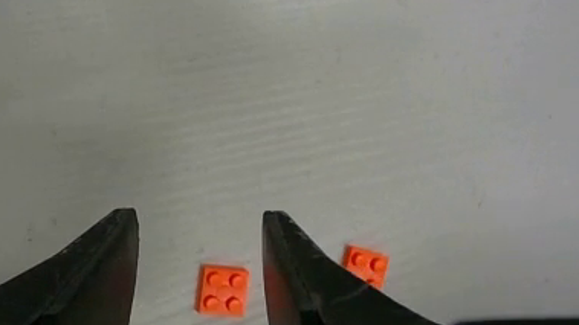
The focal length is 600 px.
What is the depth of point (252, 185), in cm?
20.7
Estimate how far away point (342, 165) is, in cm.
21.7
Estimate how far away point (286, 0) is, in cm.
21.0
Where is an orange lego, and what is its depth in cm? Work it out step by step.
Location: (223, 290)
Edges: (197, 288), (248, 293)
Apparent size = sqrt((248 - 197)^2 + (293 - 288)^2) = 51 px
True size ≈ 1.8 cm
Distance = focal length * true size / apparent size = 600 * 1.8 / 51 = 21.2 cm
